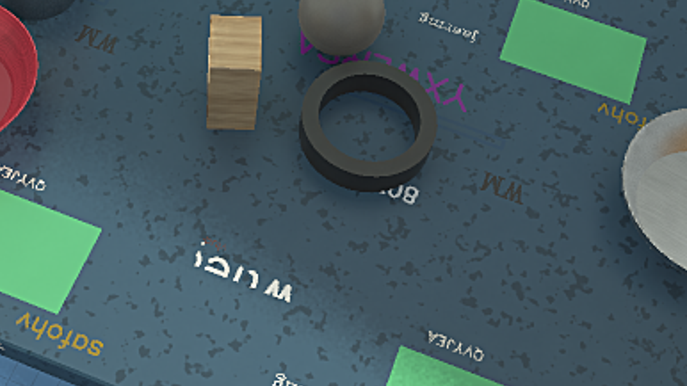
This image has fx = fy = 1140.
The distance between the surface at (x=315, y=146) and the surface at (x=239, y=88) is 7.1 centimetres.
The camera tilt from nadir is 29 degrees.
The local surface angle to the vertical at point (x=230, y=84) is 0 degrees.
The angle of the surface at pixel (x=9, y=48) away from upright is 36 degrees.
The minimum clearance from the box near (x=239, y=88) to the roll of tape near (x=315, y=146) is 3.3 centimetres.
